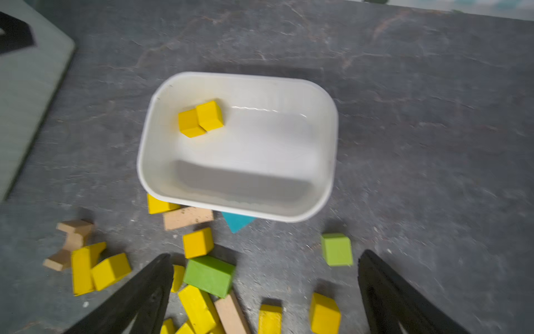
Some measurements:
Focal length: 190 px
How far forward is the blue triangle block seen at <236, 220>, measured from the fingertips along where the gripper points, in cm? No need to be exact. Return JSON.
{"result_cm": 15}
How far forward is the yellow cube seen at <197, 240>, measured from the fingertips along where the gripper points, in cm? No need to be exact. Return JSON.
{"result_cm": 12}
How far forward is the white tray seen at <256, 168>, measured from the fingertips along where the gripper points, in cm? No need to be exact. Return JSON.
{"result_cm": 19}
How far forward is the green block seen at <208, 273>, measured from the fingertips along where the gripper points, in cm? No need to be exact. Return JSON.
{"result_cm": 10}
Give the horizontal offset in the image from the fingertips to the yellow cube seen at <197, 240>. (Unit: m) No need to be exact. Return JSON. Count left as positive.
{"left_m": 0.09}
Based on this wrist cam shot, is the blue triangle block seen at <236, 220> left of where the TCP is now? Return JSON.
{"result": true}
